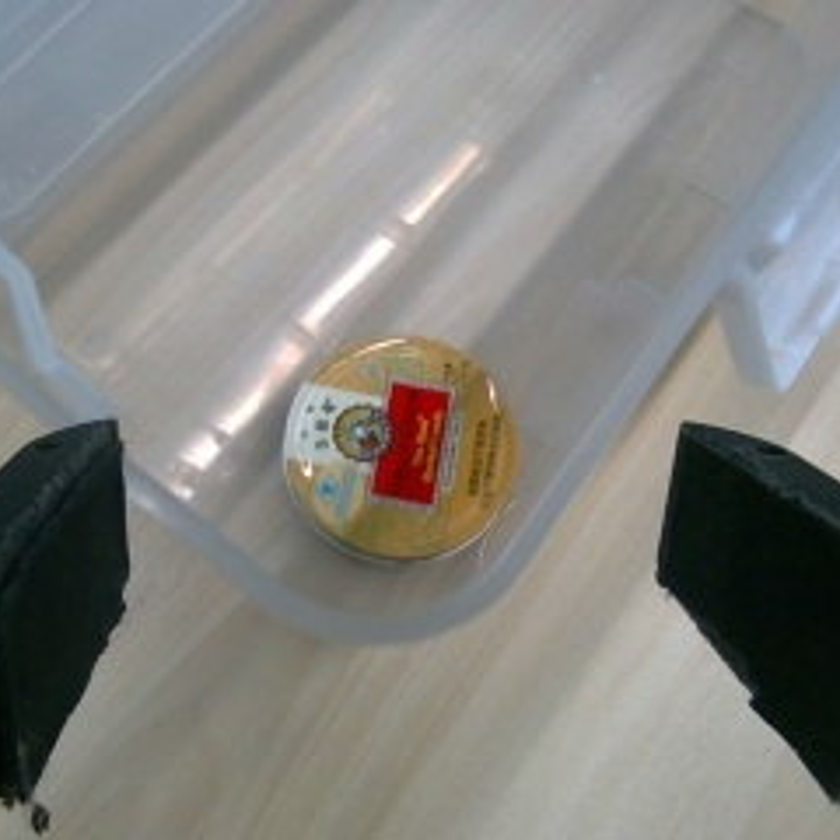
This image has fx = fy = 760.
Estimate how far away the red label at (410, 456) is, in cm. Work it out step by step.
Real size ≈ 3.6 cm
Edge pixels: (402, 499), (425, 385)
Apparent size = sqrt((425 - 402)^2 + (499 - 385)^2) = 116 px
Distance = focal length * real size / apparent size = 760 * 3.6 / 116 = 23.6 cm
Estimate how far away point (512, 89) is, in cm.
30.3
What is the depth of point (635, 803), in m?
0.217
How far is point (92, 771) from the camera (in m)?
0.221
